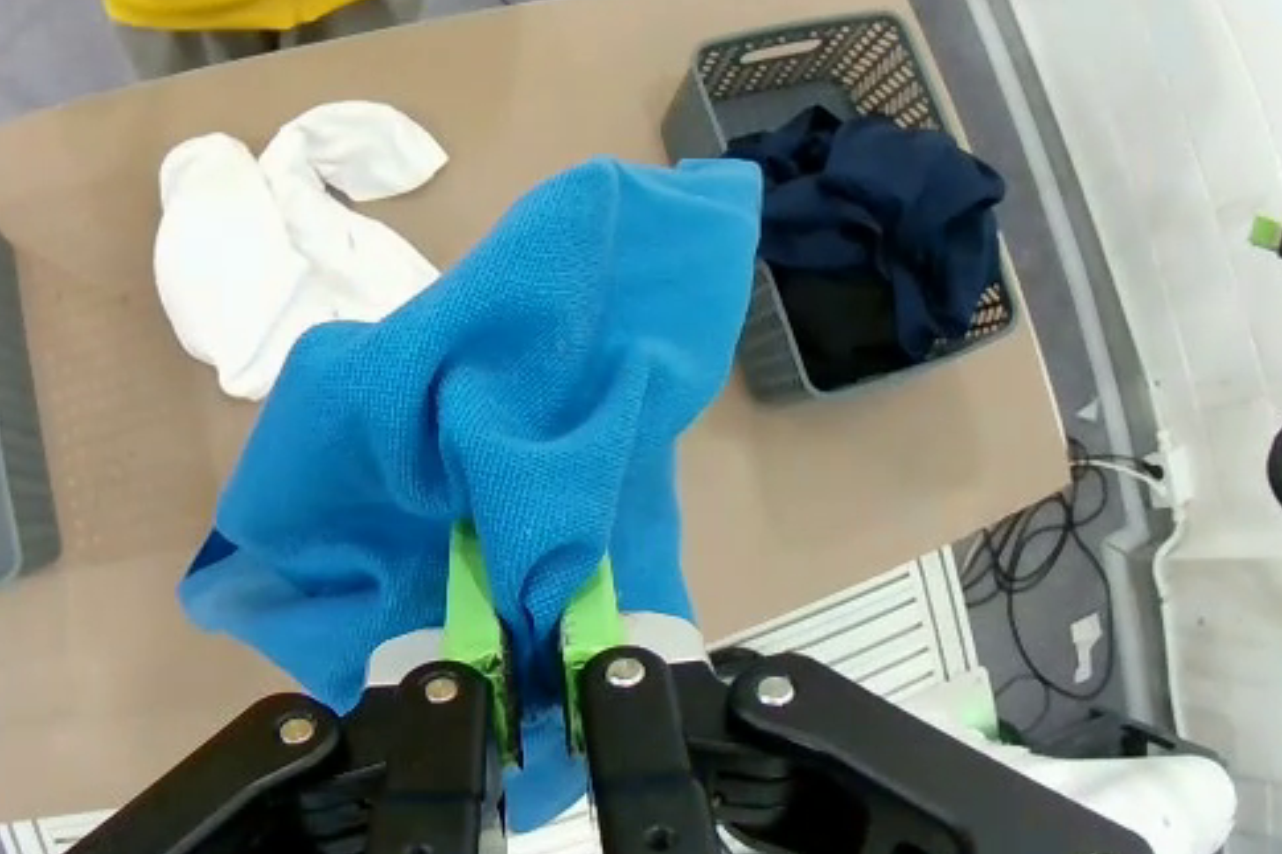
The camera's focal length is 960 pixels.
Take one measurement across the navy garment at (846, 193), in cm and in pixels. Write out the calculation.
Actual size ~ 22.1 cm
Edge pixels: (756, 135), (987, 285)
Size in the image = sqrt((987 - 756)**2 + (285 - 135)**2) = 275 px
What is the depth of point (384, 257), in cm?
72.2
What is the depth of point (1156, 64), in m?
1.639
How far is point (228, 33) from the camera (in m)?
0.989
